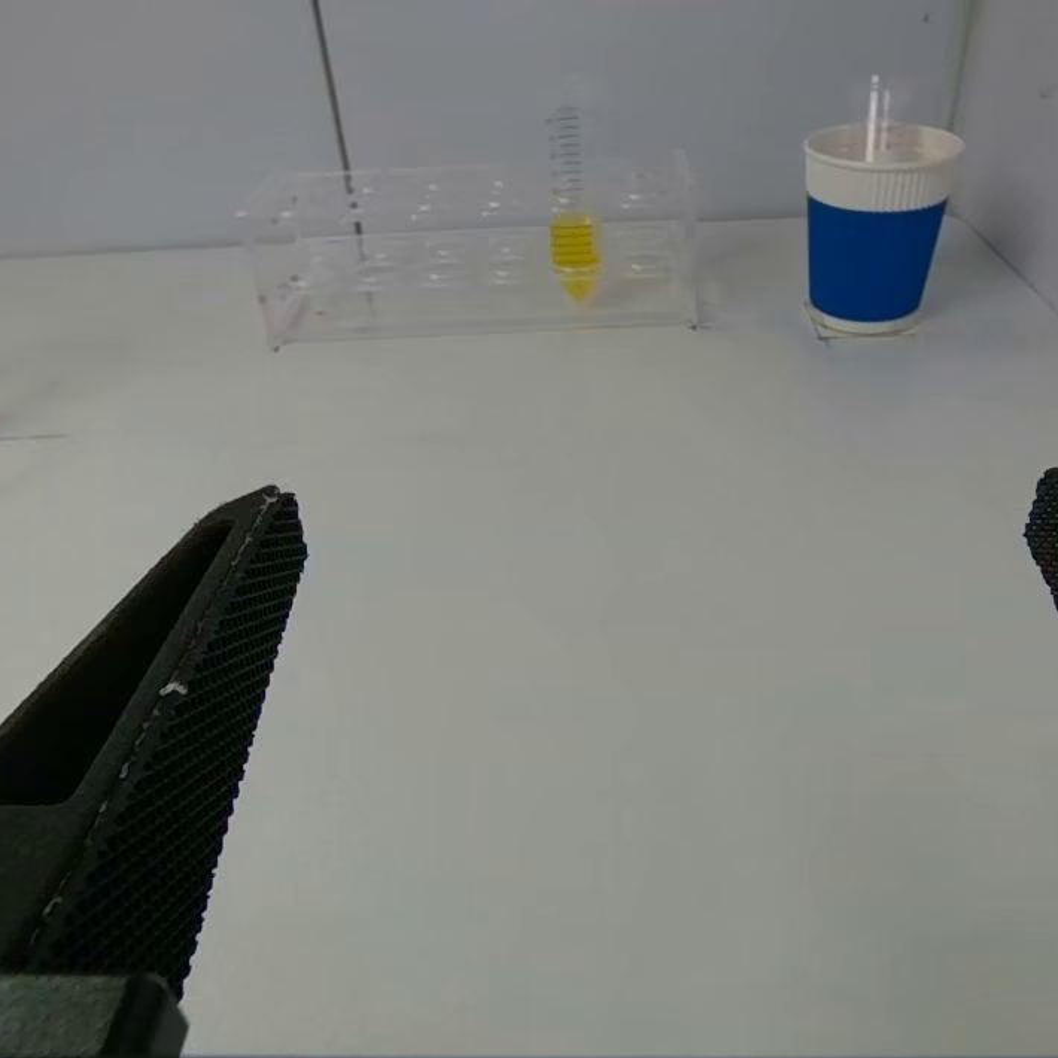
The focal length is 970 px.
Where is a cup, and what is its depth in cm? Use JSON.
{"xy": [878, 176], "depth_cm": 45.3}
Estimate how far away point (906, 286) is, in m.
0.493
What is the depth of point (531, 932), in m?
0.243
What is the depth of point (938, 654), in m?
0.318
